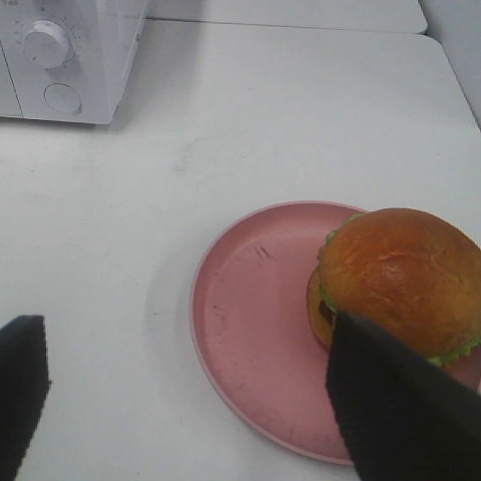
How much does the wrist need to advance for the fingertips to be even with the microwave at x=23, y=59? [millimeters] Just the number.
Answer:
400
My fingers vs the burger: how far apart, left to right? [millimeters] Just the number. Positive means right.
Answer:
+118
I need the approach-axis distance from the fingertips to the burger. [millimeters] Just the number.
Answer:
141
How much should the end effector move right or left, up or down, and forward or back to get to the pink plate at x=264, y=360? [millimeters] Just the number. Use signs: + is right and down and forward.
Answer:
[+61, +157, +208]
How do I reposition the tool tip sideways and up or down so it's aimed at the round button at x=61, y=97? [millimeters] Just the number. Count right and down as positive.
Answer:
[-118, -8]
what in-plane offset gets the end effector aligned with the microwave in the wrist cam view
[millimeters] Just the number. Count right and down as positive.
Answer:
[-146, -45]
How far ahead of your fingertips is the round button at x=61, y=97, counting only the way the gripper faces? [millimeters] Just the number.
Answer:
416
